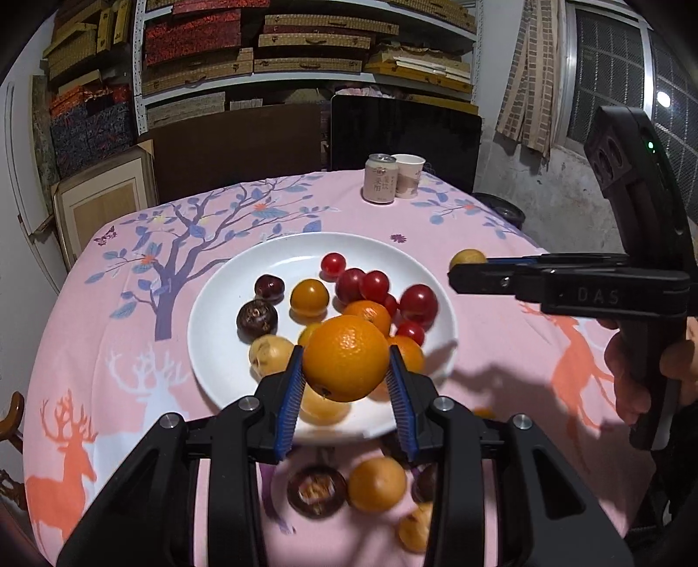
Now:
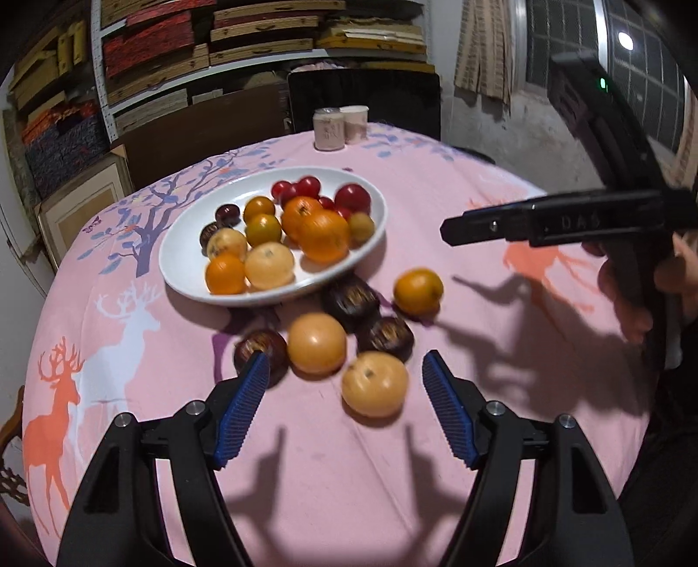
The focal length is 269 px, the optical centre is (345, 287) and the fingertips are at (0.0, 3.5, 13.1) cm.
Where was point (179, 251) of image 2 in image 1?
[210, 329]
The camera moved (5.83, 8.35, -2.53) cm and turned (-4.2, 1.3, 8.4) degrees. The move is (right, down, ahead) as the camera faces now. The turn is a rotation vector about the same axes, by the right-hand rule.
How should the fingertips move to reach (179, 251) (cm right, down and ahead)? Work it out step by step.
Same point in image 1: (210, 329)
Lens distortion: too large to triangulate
Estimated depth ≈ 26.1 cm
Right of the camera ≈ -18.8 cm
Down from the camera ≈ -4.1 cm
Offset = (right, down, depth) − fingertips = (-18.8, -4.1, 26.1) − (0.0, 3.5, 13.1) = (-18.8, -7.6, 13.0) cm
Between the fingers? no
